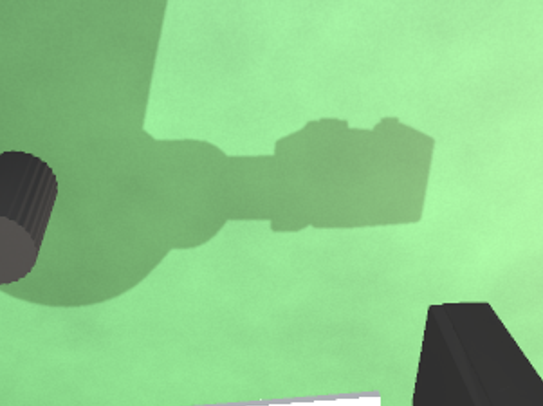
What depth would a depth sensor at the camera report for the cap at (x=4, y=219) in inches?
6.3
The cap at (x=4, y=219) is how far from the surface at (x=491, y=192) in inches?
5.2
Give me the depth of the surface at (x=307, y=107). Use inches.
7.2
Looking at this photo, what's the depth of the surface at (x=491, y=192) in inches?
8.0
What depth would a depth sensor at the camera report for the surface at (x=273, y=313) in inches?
8.8
